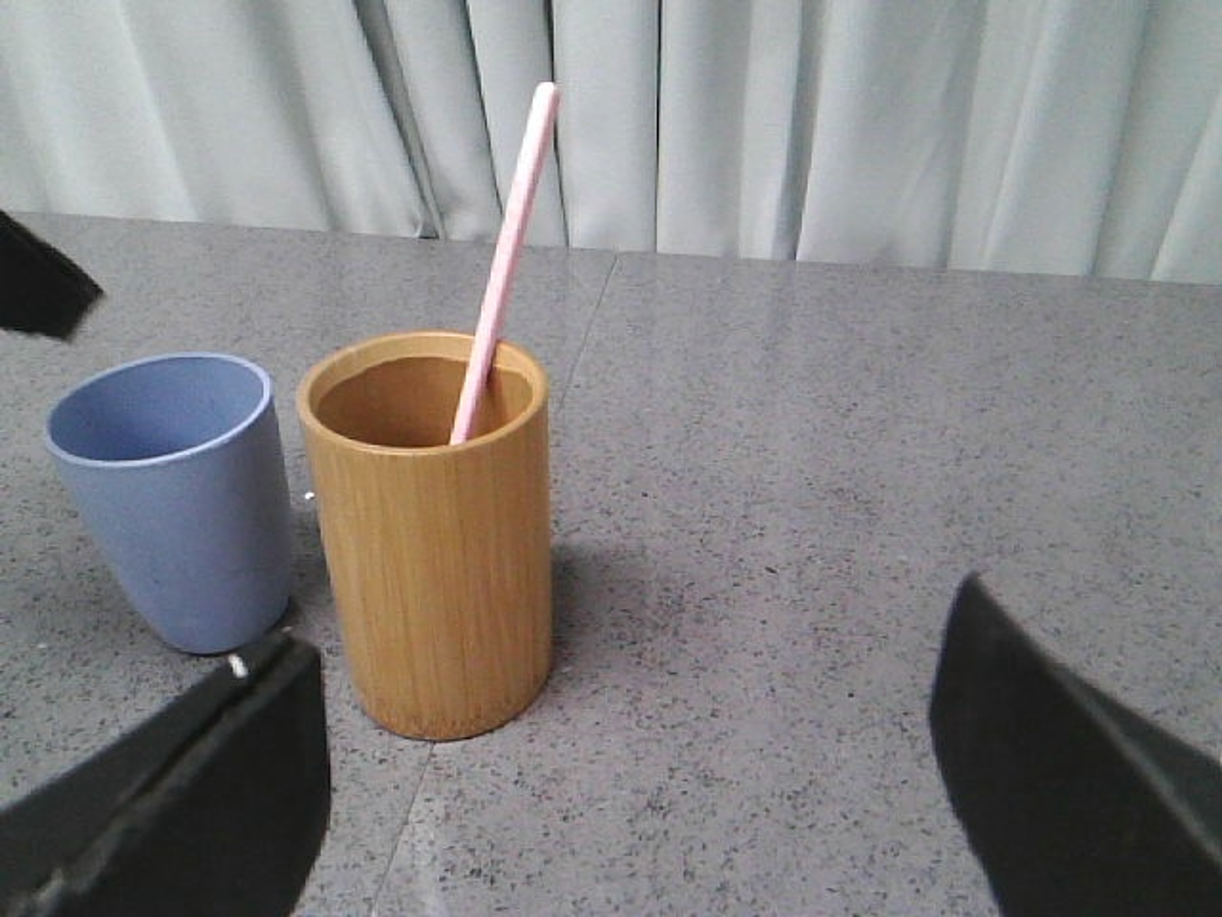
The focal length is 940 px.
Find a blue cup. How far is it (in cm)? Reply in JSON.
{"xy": [178, 497], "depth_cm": 33.1}
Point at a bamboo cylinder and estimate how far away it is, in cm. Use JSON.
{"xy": [430, 545], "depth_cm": 30.1}
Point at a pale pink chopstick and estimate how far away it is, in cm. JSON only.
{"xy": [501, 268], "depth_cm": 32.5}
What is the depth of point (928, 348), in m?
0.610
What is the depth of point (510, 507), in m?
0.309
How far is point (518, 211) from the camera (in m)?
0.323
